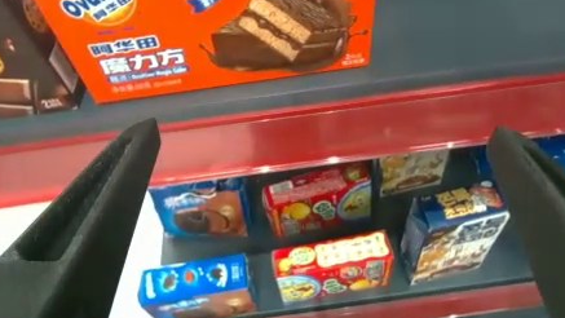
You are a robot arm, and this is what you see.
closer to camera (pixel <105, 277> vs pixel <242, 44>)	Pixel <105, 277>
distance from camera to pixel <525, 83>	10 inches
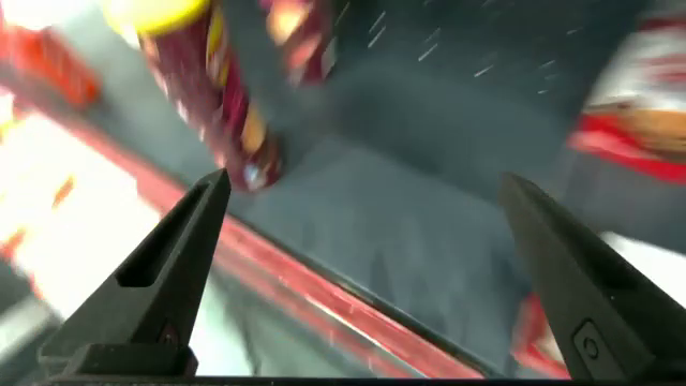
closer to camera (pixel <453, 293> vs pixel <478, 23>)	Pixel <453, 293>
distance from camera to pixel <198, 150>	17 inches
